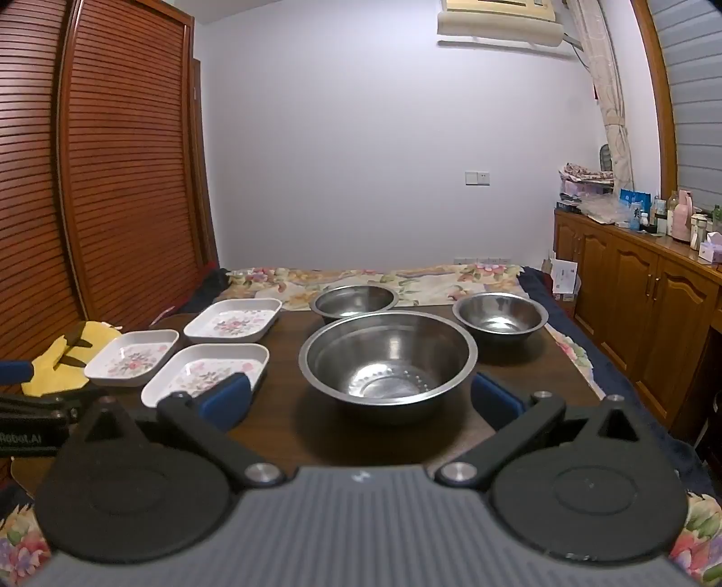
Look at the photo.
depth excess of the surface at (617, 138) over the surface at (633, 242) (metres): 0.3
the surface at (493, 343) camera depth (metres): 0.4
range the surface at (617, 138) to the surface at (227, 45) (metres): 2.8
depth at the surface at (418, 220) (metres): 2.2
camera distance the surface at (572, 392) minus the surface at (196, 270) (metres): -1.1
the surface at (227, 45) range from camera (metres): 1.8
